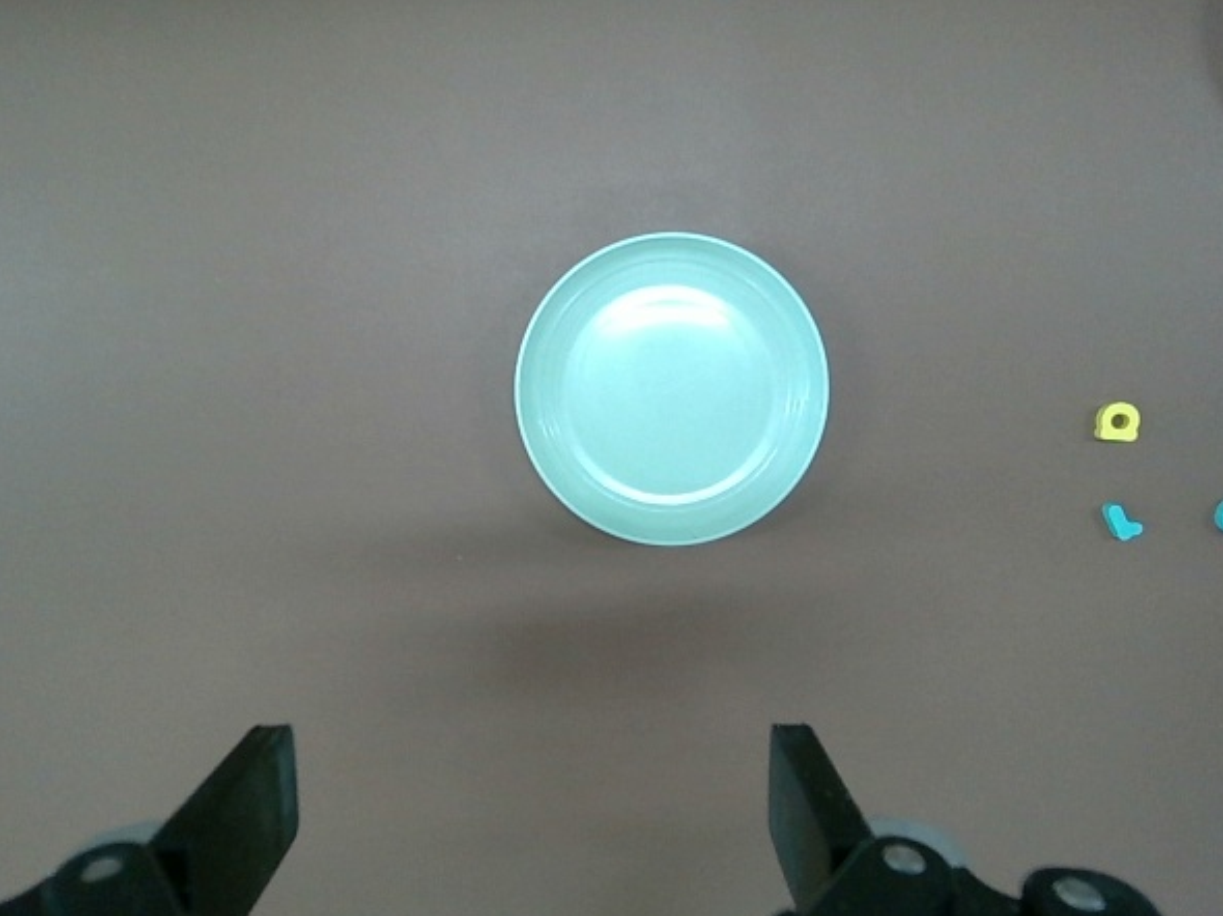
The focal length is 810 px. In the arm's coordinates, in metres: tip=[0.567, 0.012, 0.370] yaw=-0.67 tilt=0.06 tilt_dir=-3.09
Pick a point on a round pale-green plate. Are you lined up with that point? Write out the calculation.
Round pale-green plate: at (670, 390)
Going straight down, the gripper lands at: (596, 458)
Offset right in the image: about 0.049 m
Offset up in the image: about 0.044 m
Image right, in the arm's axes = (cos(yaw), sin(yaw)) = (cos(-0.67), sin(-0.67)) = (0.784, -0.621)
Image up, in the arm's axes = (-sin(yaw), cos(yaw)) = (0.621, 0.784)
Move = offset right * image right + offset up * image up = 0.049 * (0.784, -0.621) + 0.044 * (0.621, 0.784) = (0.066, 0.004) m
Goal = tip + move = (0.567, 0.012) + (0.066, 0.004) = (0.633, 0.016) m
Length of the move = sqrt(0.066^2 + 0.004^2) = 0.066 m
Lined up (within 0.02 m)? 0.066 >= 0.02, so no
